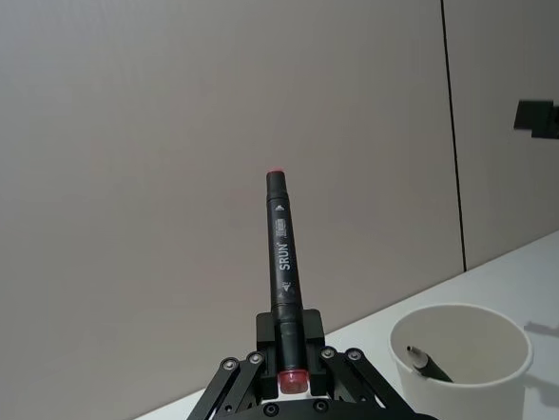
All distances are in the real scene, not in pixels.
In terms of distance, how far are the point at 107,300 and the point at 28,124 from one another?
180mm

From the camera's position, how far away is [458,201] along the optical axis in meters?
0.518

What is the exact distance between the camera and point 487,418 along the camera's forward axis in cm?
22.7

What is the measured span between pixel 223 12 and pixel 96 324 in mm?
332

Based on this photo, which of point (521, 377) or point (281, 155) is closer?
point (521, 377)

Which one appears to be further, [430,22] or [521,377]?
[430,22]

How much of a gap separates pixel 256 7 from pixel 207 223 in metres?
0.224

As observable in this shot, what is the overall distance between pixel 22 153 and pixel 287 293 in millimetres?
291

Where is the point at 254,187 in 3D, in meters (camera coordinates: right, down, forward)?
(-0.027, -0.025, 0.403)

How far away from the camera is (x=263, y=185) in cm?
40.7

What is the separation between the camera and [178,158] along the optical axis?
37.0 centimetres

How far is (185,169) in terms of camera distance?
1.228 feet

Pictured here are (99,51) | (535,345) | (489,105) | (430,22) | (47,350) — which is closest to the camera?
(99,51)

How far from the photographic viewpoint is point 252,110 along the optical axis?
0.386 metres

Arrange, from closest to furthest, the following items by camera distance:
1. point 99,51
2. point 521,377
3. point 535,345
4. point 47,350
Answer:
1. point 521,377
2. point 99,51
3. point 47,350
4. point 535,345

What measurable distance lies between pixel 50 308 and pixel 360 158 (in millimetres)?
362

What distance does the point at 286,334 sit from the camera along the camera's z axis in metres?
0.165

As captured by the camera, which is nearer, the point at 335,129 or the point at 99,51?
the point at 99,51

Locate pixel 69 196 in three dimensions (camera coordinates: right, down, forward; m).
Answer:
(-0.195, -0.012, 0.344)

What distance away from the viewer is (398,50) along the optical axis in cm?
43.2

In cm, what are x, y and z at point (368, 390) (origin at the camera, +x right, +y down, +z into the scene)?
(3.3, 6.7, 14.1)

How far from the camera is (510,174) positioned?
53.7 cm

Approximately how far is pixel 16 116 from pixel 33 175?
5.3 centimetres
